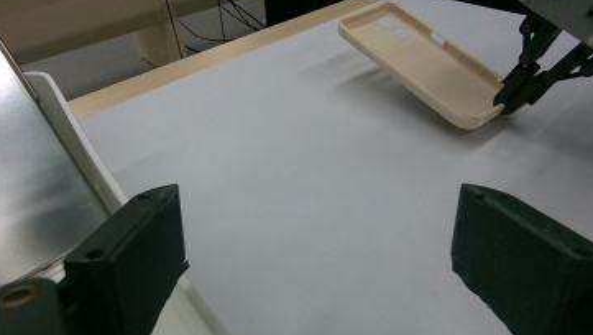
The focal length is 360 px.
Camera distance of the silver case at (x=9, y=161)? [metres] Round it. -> 0.21 metres
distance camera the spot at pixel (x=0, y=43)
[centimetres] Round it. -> 21 centimetres
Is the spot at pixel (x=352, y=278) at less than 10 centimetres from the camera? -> no
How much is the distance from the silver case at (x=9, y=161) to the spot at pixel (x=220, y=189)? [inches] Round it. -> 5 inches
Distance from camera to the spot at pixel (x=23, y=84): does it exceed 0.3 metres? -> no
